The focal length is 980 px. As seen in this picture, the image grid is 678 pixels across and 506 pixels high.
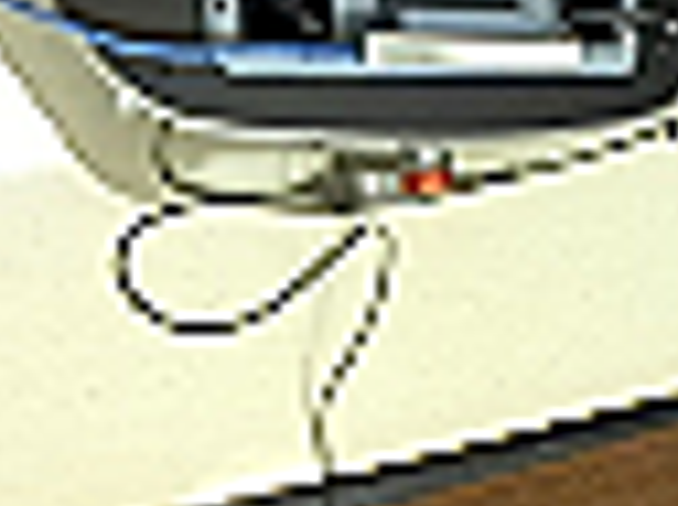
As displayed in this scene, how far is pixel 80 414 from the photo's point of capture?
86.0 centimetres

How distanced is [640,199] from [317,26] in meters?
0.611

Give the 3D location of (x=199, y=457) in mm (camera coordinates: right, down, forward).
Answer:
(-120, 183, 905)

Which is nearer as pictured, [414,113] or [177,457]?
[414,113]

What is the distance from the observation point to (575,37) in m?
0.454

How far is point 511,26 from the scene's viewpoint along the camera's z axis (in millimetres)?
445

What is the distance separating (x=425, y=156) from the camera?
0.500 m

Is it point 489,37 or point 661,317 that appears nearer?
point 489,37

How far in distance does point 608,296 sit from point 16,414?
555 mm

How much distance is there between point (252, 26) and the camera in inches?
17.22

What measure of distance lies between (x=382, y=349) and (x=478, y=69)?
1.581 feet

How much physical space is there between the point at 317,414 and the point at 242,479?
9.4 cm

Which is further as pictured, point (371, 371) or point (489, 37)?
point (371, 371)

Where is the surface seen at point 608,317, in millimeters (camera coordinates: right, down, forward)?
(281, 67, 997)

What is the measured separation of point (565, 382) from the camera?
3.292 ft

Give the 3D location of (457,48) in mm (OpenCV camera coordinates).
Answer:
(53, -90, 435)

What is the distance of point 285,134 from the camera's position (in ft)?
1.472

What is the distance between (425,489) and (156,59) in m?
0.661

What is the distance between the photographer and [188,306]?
858 mm

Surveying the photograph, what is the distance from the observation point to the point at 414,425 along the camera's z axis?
0.953 metres

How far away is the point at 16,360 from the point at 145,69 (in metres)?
0.469
